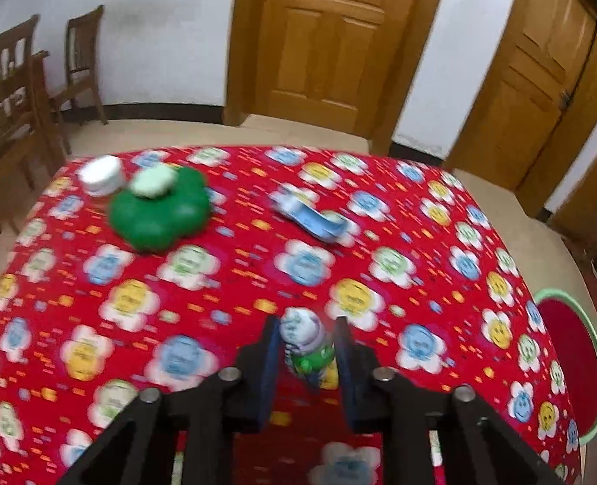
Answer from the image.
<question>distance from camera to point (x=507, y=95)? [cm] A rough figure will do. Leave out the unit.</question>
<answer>113</answer>
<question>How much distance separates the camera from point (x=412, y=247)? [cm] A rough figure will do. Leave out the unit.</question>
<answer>23</answer>
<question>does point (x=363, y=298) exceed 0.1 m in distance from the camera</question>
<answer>Yep.</answer>
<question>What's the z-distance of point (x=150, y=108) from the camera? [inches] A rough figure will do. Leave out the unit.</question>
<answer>56</answer>
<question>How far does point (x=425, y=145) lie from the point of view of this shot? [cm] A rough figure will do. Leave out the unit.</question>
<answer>136</answer>
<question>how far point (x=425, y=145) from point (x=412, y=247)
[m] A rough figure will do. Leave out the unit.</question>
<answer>1.41</answer>
